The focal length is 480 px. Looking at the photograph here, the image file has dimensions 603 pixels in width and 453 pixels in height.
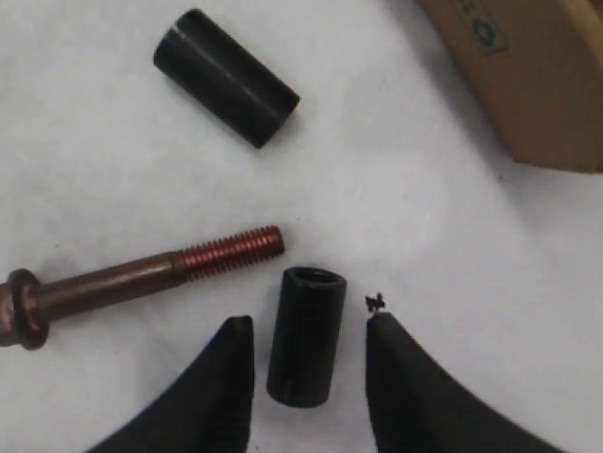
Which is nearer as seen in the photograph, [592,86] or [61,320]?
[592,86]

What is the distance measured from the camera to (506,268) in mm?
163

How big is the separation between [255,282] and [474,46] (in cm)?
9.1

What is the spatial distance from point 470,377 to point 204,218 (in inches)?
4.16

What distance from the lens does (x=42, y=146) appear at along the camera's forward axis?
13.3 cm

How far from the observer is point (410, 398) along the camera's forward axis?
8.5 centimetres

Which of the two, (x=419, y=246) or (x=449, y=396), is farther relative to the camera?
(x=419, y=246)

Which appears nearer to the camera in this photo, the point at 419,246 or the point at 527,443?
the point at 527,443

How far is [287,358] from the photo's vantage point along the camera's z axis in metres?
0.13

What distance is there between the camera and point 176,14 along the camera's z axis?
13.2 cm

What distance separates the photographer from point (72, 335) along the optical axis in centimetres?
14.4

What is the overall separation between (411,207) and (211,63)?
0.250ft

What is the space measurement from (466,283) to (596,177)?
0.06m

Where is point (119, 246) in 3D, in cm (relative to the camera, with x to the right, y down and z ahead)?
(-5.3, 0.6, 14.2)

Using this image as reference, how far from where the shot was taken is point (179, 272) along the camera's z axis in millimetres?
131

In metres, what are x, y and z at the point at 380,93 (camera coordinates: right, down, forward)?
(0.024, -0.041, 0.145)

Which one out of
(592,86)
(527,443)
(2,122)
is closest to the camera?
(527,443)

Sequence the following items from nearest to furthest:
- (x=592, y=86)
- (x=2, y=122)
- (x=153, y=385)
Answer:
(x=592, y=86) → (x=2, y=122) → (x=153, y=385)

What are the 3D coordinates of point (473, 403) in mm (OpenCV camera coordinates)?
(28, 29, 81)

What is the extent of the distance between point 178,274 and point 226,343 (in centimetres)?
3.8

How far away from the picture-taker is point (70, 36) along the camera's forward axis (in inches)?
5.07

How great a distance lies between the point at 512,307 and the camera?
166 millimetres

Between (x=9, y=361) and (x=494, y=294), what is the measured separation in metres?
0.15
